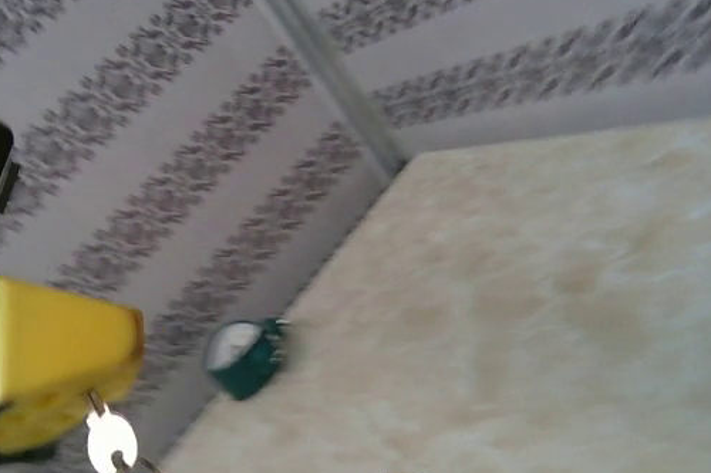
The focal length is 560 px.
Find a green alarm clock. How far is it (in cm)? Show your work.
Location: (245, 351)
Endpoints: (204, 359), (285, 359)
Apparent span = 285 - 204 = 81 px
Physical span ≈ 9.9 cm
Distance from the camera = focal length * physical span / apparent span = 560 * 9.9 / 81 = 68.4 cm
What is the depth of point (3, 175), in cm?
21.1
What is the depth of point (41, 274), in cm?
66.3
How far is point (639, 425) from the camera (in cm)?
35.2
